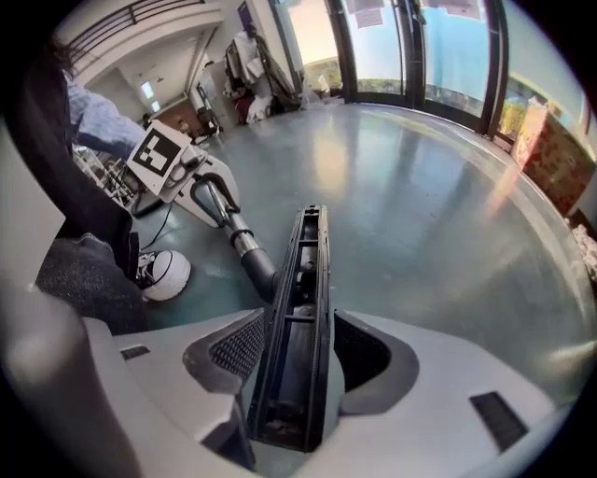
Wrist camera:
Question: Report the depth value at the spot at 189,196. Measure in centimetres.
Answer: About 20.0 centimetres

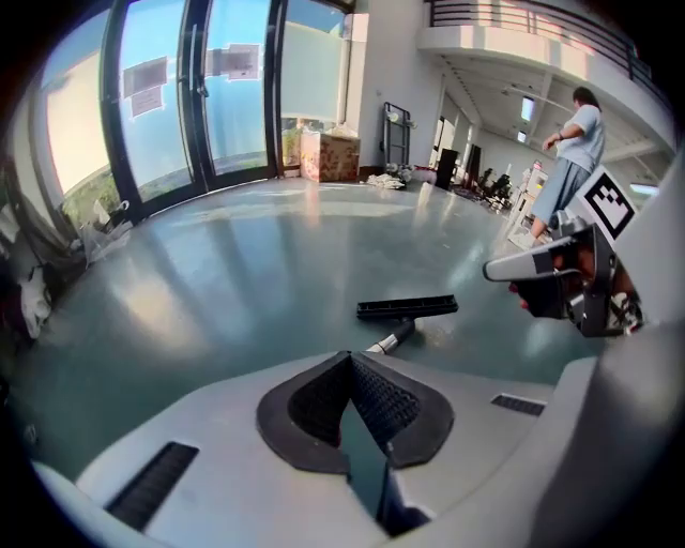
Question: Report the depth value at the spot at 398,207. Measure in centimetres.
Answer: About 116.9 centimetres

